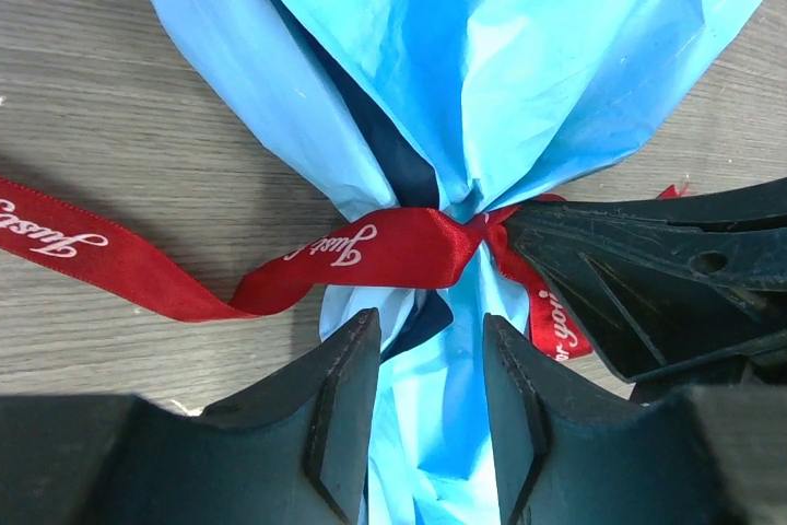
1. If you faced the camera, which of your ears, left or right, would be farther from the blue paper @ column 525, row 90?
right
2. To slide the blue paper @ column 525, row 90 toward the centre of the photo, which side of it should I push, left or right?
right
